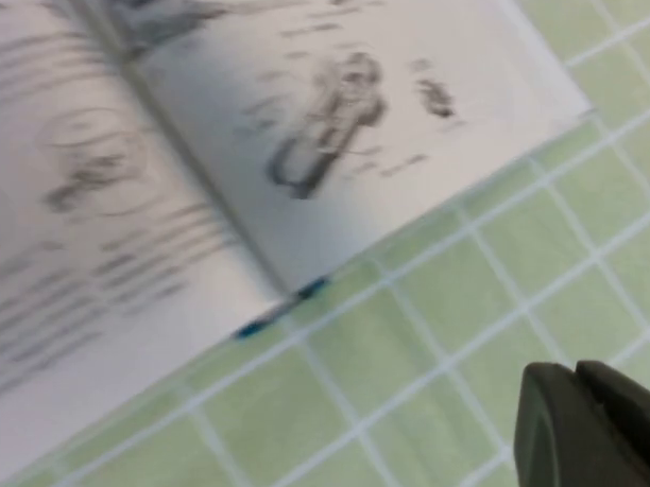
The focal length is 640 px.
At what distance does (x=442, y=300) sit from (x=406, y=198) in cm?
5.0

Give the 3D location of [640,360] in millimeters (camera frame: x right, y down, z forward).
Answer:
(157, 58, 323)

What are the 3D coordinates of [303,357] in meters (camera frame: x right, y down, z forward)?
(-0.009, 0.048, 0.270)

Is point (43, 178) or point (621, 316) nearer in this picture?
point (43, 178)

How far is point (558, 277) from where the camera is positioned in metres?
0.323

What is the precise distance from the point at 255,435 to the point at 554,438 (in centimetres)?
18.9

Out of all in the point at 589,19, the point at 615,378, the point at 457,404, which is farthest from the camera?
the point at 589,19

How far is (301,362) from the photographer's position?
26.9 centimetres

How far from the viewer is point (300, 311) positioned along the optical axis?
0.894 ft

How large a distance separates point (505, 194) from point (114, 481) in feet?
0.725

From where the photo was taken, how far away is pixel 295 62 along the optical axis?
29.5 centimetres

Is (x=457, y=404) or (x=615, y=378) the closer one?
(x=615, y=378)

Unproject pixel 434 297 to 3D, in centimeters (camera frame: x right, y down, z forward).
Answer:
(5.1, 2.5, 29.7)

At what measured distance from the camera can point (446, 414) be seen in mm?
283

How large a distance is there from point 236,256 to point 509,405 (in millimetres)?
141

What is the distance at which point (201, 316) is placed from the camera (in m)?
0.246

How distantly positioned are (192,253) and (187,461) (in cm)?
8.0

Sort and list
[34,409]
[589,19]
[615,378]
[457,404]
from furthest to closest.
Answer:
[589,19], [457,404], [34,409], [615,378]

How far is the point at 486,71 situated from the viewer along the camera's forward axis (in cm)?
34.5

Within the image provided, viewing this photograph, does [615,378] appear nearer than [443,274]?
Yes

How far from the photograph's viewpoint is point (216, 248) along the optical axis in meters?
0.257

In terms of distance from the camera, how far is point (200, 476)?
0.247m

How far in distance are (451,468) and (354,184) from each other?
0.130 m
